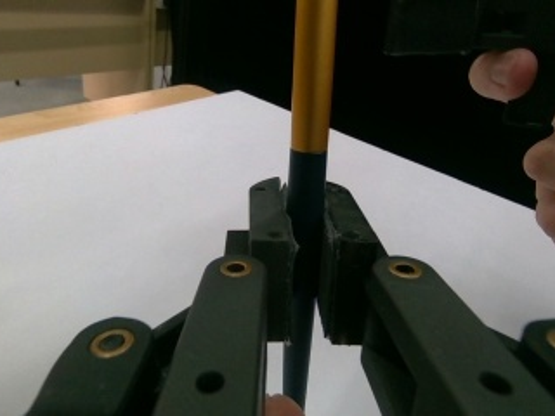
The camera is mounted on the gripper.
From the camera, pixel (269,146) is more distant than pixel (554,267) by 0.099 meters.
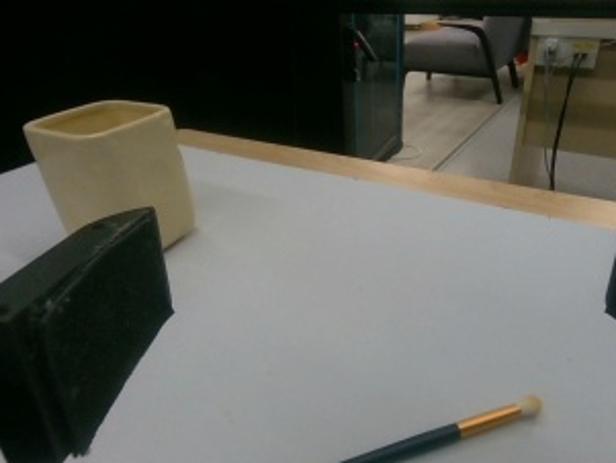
From the camera, pixel (533,228) is more distant than the pencil at (414,441) by 0.161 meters.
